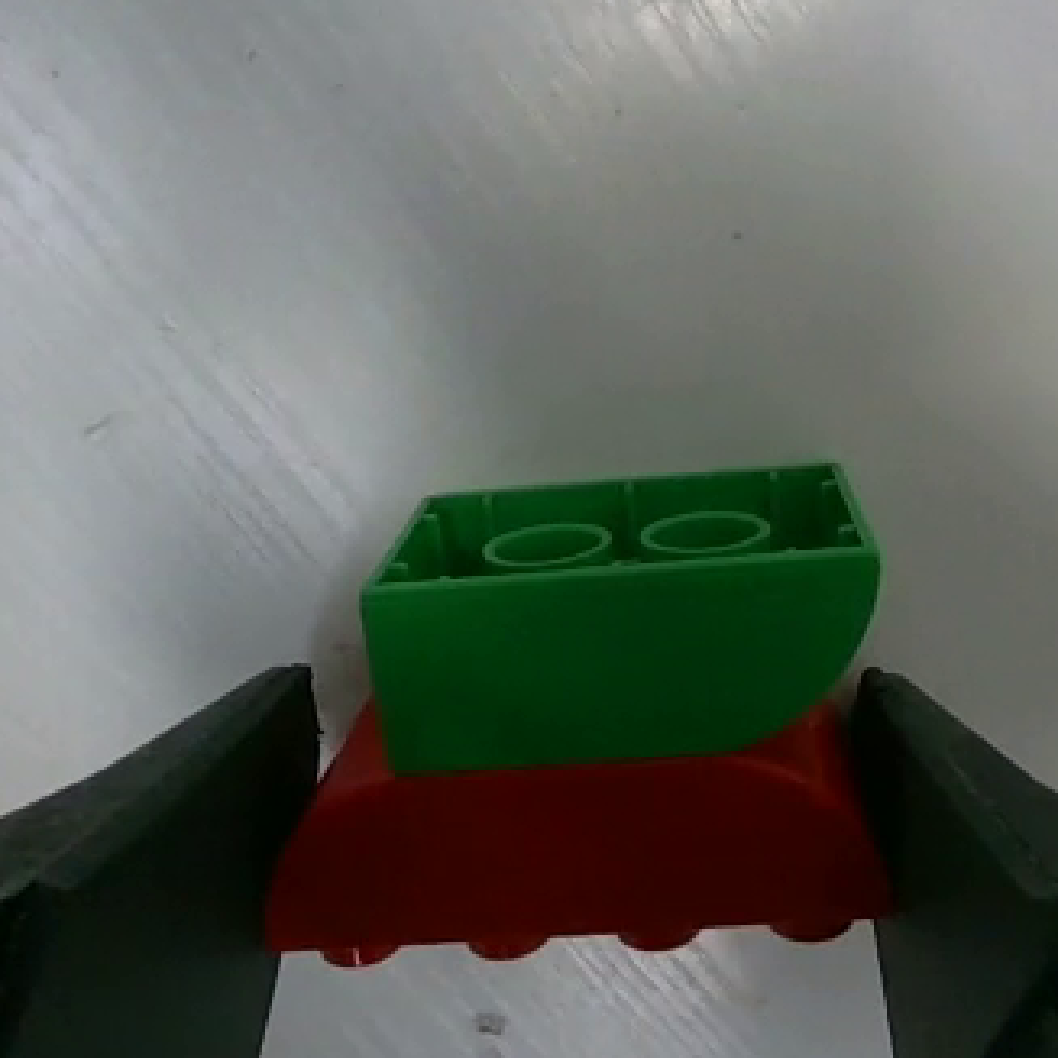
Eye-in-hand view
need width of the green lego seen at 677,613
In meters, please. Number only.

0.044

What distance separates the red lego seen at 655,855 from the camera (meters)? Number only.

0.114

